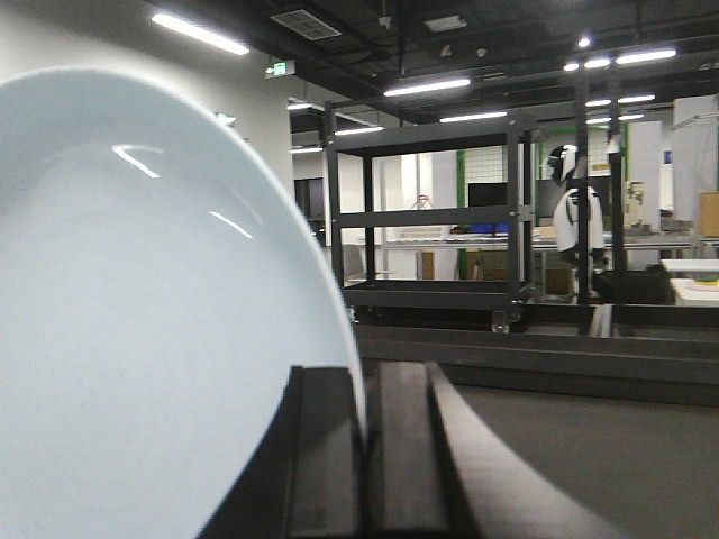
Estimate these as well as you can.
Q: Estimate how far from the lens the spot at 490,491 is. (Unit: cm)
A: 7.2 cm
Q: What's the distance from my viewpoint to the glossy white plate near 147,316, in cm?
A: 15.1 cm
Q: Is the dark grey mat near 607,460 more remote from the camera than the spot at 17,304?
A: yes
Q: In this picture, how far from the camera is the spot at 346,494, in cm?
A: 7.5 cm
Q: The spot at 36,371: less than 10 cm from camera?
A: no
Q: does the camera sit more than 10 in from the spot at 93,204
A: no
